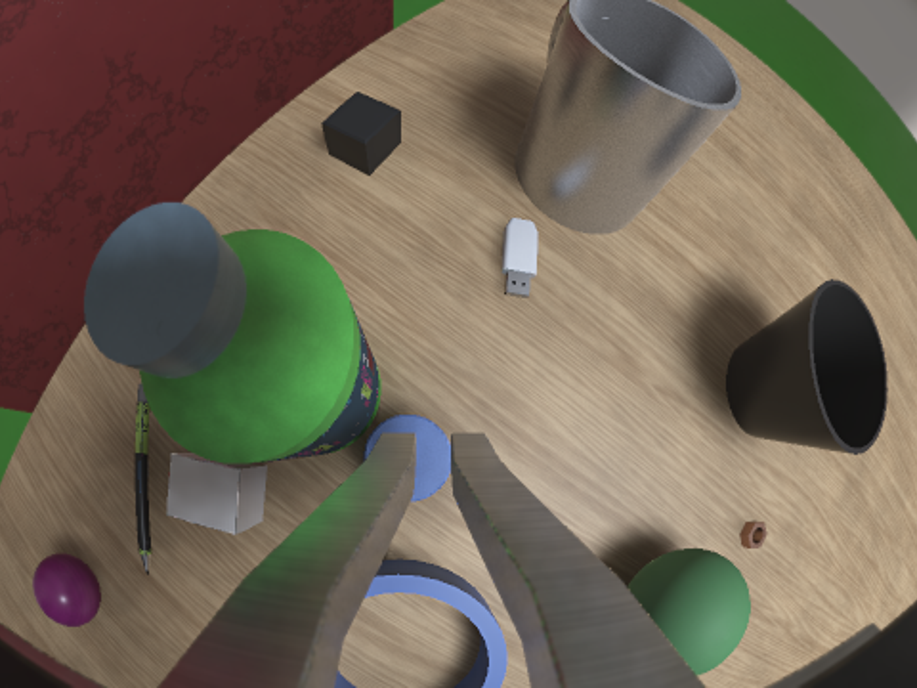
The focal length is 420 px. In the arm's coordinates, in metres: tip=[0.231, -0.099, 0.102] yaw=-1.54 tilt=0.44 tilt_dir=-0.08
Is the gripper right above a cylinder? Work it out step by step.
Cylinder: pixel (426, 451)
Where the gripper would land: (426, 446)
Gap right in the picture ≈ 0.001 m
Gap up in the picture ≈ -0.003 m
Picture right, in the arm's axes = (cos(yaw), sin(yaw)) = (cos(-1.54), sin(-1.54)) = (0.031, -1.000)
Picture up, in the arm's axes = (-sin(yaw), cos(yaw)) = (1.000, 0.031)
Move = gap right × picture right + gap up × picture up = 0.001 × (0.031, -1.000) + (-0.003) × (1.000, 0.031) = (-0.003, -0.001) m
Target = tip + move = (0.231, -0.099) + (-0.003, -0.001) = (0.228, -0.100) m
Length of the move = √((-0.003)² + (-0.001)²) = 0.003 m
Lined up (within 0.02 m)? 0.003 < 0.02, so yes
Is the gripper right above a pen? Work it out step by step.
Pen: pixel (142, 478)
Where the gripper would land: (426, 446)
Gap right in the picture ≈ -0.146 m
Gap up in the picture ≈ -0.028 m
Picture right, in the arm's axes = (cos(yaw), sin(yaw)) = (cos(-1.54), sin(-1.54)) = (0.031, -1.000)
Picture up, in the arm's axes = (-sin(yaw), cos(yaw)) = (1.000, 0.031)
Move = gap right × picture right + gap up × picture up = -0.146 × (0.031, -1.000) + (-0.028) × (1.000, 0.031) = (-0.033, 0.145) m
Target = tip + move = (0.231, -0.099) + (-0.033, 0.145) = (0.198, 0.046) m
Length of the move = √((-0.033)² + 0.145²) = 0.149 m
Lined up (within 0.02 m)? 0.149 ≥ 0.02, so no
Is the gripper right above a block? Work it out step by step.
Block: pixel (216, 492)
Where the gripper would land: (426, 446)
Gap right in the picture ≈ -0.086 m
Gap up in the picture ≈ -0.024 m
Picture right, in the arm's axes = (cos(yaw), sin(yaw)) = (cos(-1.54), sin(-1.54)) = (0.031, -1.000)
Picture up, in the arm's axes = (-sin(yaw), cos(yaw)) = (1.000, 0.031)
Move = gap right × picture right + gap up × picture up = -0.086 × (0.031, -1.000) + (-0.024) × (1.000, 0.031) = (-0.027, 0.085) m
Target = tip + move = (0.231, -0.099) + (-0.027, 0.085) = (0.204, -0.014) m
Length of the move = √((-0.027)² + 0.085²) = 0.089 m
Lined up (within 0.02 m)? 0.089 ≥ 0.02, so no
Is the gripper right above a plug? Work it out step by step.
Plug: pixel (518, 257)
Where the gripper would land: (426, 446)
Gap right in the picture ≈ 0.046 m
Gap up in the picture ≈ 0.094 m
Picture right, in the arm's axes = (cos(yaw), sin(yaw)) = (cos(-1.54), sin(-1.54)) = (0.031, -1.000)
Picture up, in the arm's axes = (-sin(yaw), cos(yaw)) = (1.000, 0.031)
Move = gap right × picture right + gap up × picture up = 0.046 × (0.031, -1.000) + 0.094 × (1.000, 0.031) = (0.095, -0.043) m
Target = tip + move = (0.231, -0.099) + (0.095, -0.043) = (0.326, -0.142) m
Length of the move = √(0.095² + (-0.043)²) = 0.104 m
Lined up (within 0.02 m)? 0.104 ≥ 0.02, so no
